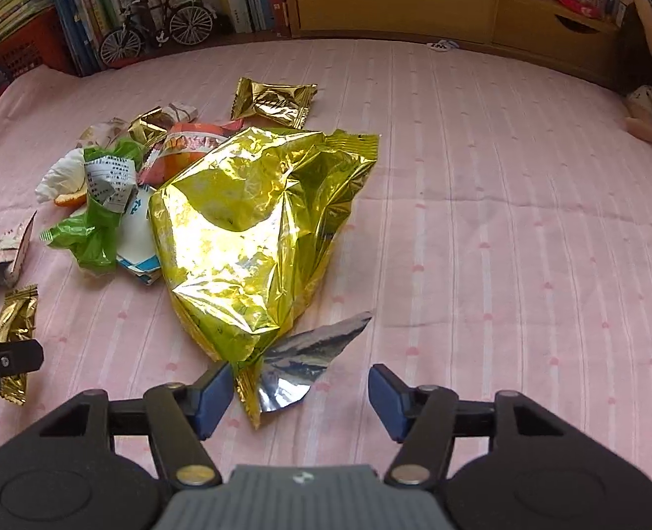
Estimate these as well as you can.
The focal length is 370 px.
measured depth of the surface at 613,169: 255 mm.
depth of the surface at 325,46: 379 mm.
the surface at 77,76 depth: 439 mm.
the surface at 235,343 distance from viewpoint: 164 mm.
